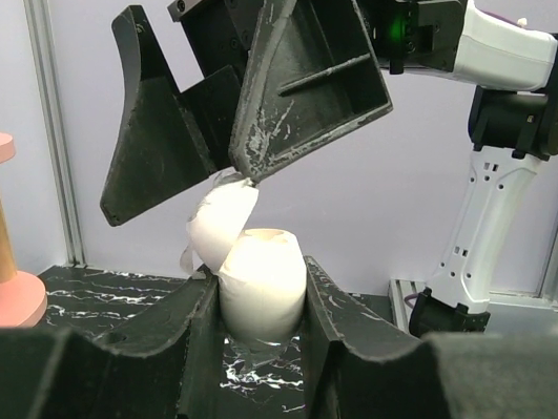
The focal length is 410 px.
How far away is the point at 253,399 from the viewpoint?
0.552 m

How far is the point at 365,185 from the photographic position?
32.10 inches

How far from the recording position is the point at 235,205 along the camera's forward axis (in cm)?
12.0

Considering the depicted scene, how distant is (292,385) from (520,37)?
49.8 cm

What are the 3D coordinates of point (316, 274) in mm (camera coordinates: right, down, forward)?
(11, 20, 123)

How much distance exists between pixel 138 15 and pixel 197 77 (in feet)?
2.009

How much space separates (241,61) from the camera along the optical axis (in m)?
0.217

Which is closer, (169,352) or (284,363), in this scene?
(169,352)

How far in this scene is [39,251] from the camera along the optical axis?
87.4cm

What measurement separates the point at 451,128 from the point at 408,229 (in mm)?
210

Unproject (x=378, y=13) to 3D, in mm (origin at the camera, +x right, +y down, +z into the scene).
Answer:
(67, -133, 278)

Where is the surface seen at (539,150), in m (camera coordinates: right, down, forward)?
(0.280, -0.063, 0.446)

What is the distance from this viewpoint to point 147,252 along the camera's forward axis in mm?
940

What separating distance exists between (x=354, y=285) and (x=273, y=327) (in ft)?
2.660

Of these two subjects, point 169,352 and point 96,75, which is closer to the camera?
point 169,352

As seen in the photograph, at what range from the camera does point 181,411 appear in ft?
0.244

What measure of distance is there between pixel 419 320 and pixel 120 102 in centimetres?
69.9

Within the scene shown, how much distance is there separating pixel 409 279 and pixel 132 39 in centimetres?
77.9

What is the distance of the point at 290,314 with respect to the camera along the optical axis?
4.10 inches

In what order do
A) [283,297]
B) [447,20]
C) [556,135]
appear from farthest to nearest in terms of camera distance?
[556,135] > [447,20] > [283,297]

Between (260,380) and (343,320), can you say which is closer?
(343,320)

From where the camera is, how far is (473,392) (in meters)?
0.039

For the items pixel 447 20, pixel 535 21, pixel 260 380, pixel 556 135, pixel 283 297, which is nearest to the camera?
pixel 283 297
